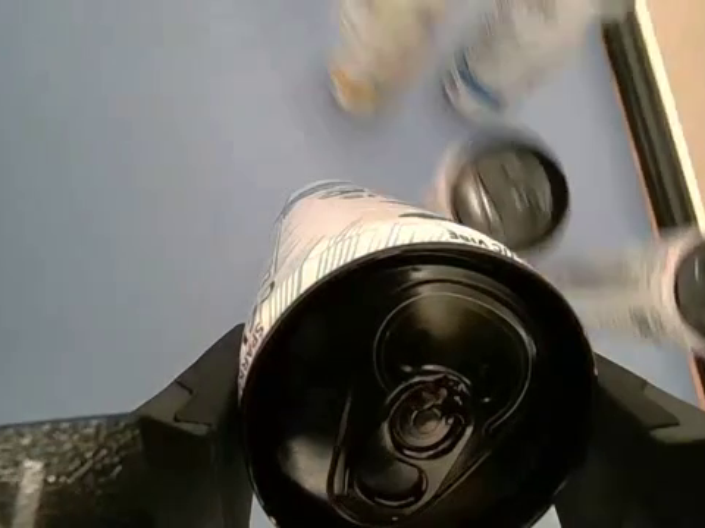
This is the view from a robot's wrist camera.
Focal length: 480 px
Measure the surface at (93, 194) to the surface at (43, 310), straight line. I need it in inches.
3.2 in.
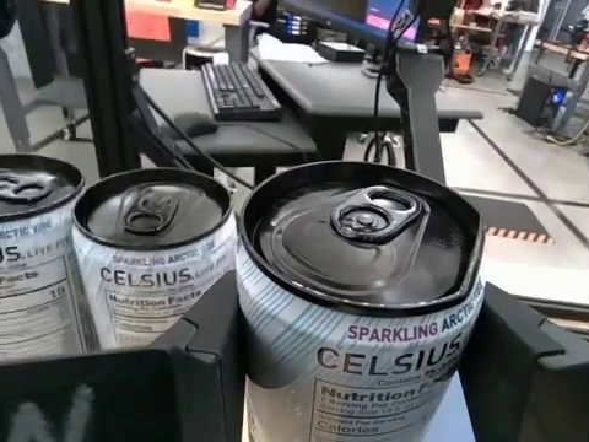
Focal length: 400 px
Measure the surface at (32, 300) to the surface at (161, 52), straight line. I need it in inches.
107.3 in.
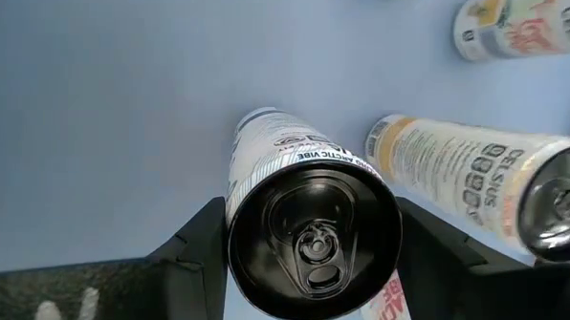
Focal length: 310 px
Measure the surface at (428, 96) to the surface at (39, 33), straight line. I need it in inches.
11.8 in.
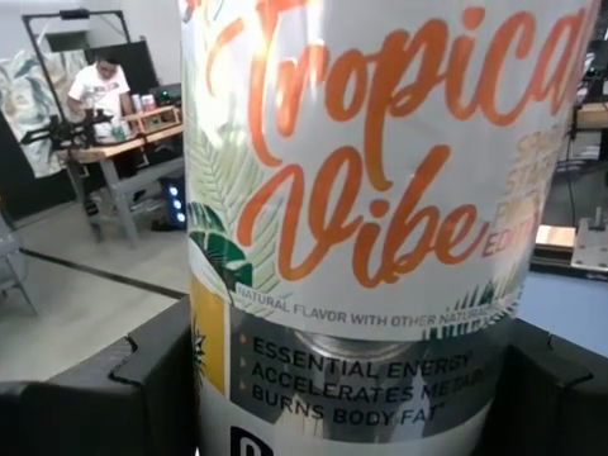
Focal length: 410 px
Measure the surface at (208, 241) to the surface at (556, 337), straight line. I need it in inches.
2.5 in.
